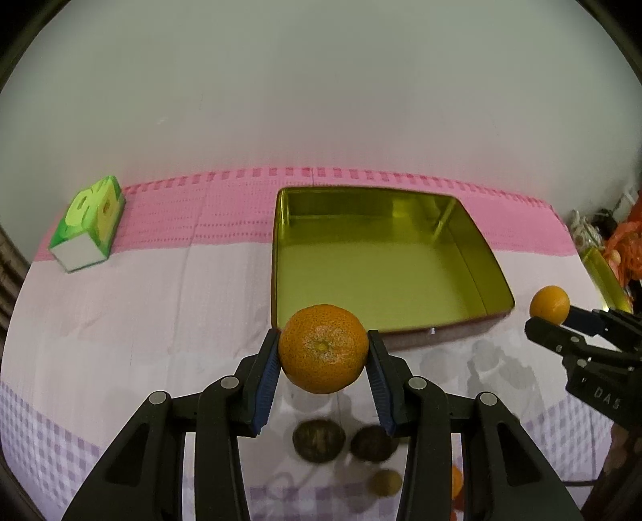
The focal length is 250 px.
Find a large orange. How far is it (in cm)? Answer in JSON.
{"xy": [324, 340], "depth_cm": 9.9}
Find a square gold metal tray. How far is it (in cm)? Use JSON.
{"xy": [406, 261], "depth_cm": 28.4}
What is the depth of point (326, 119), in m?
0.319
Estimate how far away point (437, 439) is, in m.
0.051
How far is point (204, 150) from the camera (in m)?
0.332
